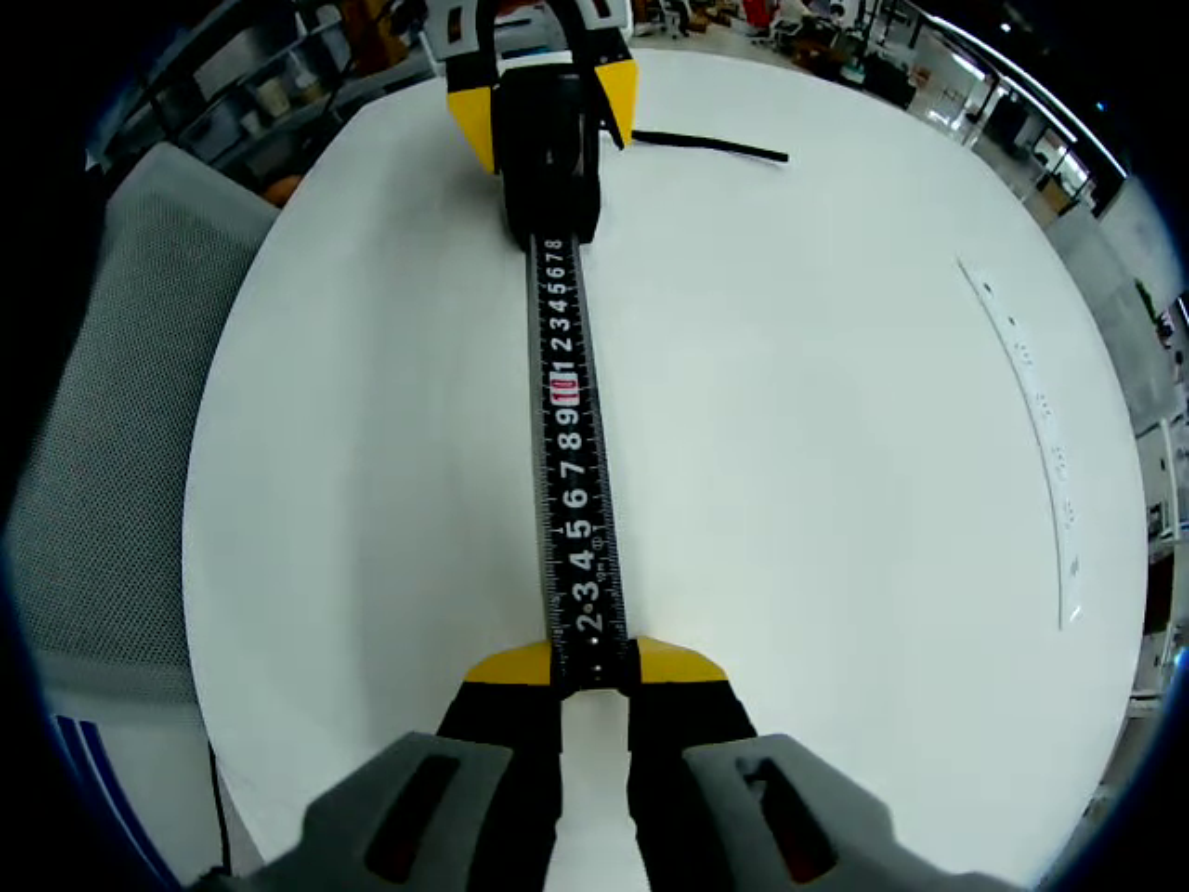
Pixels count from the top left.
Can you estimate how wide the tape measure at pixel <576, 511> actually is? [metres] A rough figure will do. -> 0.02
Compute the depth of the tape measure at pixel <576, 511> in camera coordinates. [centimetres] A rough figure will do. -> 12
